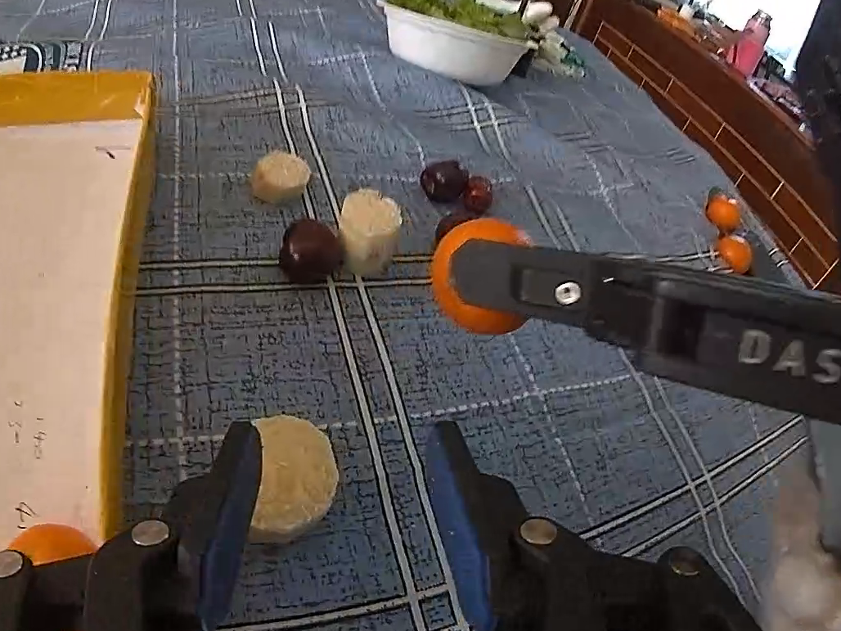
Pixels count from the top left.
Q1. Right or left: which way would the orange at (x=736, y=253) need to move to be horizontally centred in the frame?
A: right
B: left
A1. B

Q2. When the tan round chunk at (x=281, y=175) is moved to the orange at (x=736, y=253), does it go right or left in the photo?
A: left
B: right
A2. B

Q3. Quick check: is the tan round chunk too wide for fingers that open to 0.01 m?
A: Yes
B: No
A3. A

